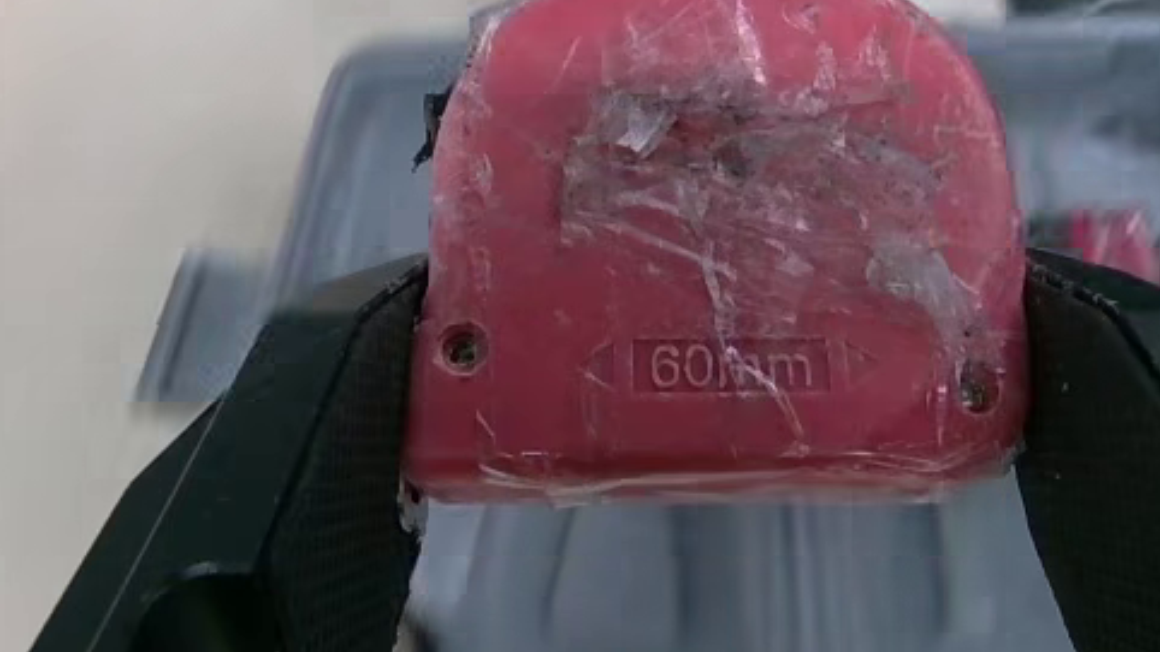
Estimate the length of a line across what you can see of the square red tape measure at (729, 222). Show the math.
Physical span ≈ 5.8 cm
Edges: (433, 227), (1020, 218)
Span in the image = sqrt((1020 - 433)^2 + (227 - 218)^2) = 587 px
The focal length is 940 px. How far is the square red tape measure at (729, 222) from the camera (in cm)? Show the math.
Distance = focal length * physical span / span in the image = 940 * 5.8 / 587 = 9.3 cm
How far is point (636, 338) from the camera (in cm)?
8.6
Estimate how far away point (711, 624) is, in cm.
19.2
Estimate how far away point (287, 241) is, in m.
0.235
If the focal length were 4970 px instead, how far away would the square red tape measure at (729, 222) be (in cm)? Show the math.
Distance = focal length * physical span / span in the image = 4970 * 5.8 / 587 = 49.1 cm
